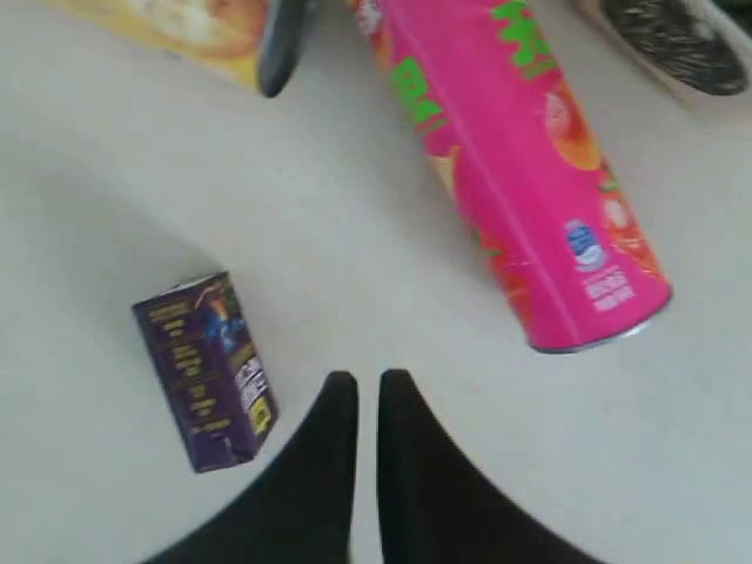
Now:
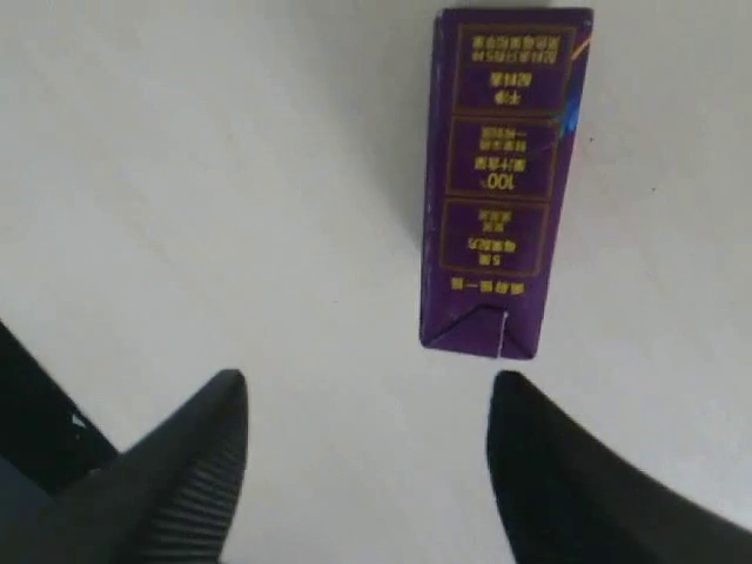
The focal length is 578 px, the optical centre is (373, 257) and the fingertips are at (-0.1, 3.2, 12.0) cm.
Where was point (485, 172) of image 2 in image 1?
[183, 369]
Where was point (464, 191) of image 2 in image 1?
[177, 382]
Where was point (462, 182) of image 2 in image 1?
[174, 378]
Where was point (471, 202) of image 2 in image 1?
[183, 386]
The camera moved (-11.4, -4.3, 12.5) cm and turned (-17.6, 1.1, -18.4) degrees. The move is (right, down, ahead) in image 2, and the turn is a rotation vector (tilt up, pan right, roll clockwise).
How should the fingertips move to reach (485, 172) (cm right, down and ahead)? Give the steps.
Match in image 1: (183, 369)
Lens distortion: small
With the camera's turn undone = (183, 369) rotated by (17.6, -1.1, 18.4) degrees = (173, 125)
Shift in x = 173 − 485 = -312 px
Pixels from centre = 173 − 373 = -200 px
Depth = (focal length × move right − pixels from centre × move ahead) ÷ shift = (578 × (-11.4) − (-200) × 12.5) ÷ (-312) = (-6589.2 − (-2500)) ÷ (-312) = -4089.2 ÷ (-312) = 13.1 cm
Right of the camera = (x − centre x) × depth ÷ focal length = (485 − 373) × 13.1 ÷ 578 = 2.5 cm
Down from the camera = (y − centre y) × depth ÷ focal length = (172 − 257) × 13.1 ÷ 578 = -1.9 cm
Offset = (right, down, depth) − fingertips = (2.5, -1.9, 13.1) − (-0.1, 3.2, 12.0) = (2.6, -5.1, 1.1) cm
Between the fingers? no
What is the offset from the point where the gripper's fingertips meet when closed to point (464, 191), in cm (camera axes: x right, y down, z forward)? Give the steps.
Match in image 1: (177, 382)
Lens distortion: small
With the camera's turn undone = (177, 382) rotated by (17.6, -1.1, 18.4) degrees = (164, 135)
Shift in x = 164 − 464 = -300 px
Pixels from centre = 164 − 373 = -209 px
Depth = (focal length × move right − pixels from centre × move ahead) ÷ shift = (578 × (-11.4) − (-209) × 12.5) ÷ (-300) = (-6589.2 − (-2612.5)) ÷ (-300) = -3976.7 ÷ (-300) = 13.3 cm
Right of the camera = (x − centre x) × depth ÷ focal length = (464 − 373) × 13.3 ÷ 578 = 2.1 cm
Down from the camera = (y − centre y) × depth ÷ focal length = (191 − 257) × 13.3 ÷ 578 = -1.5 cm
Offset = (right, down, depth) − fingertips = (2.1, -1.5, 13.3) − (-0.1, 3.2, 12.0) = (2.2, -4.7, 1.3) cm
Between the fingers? no
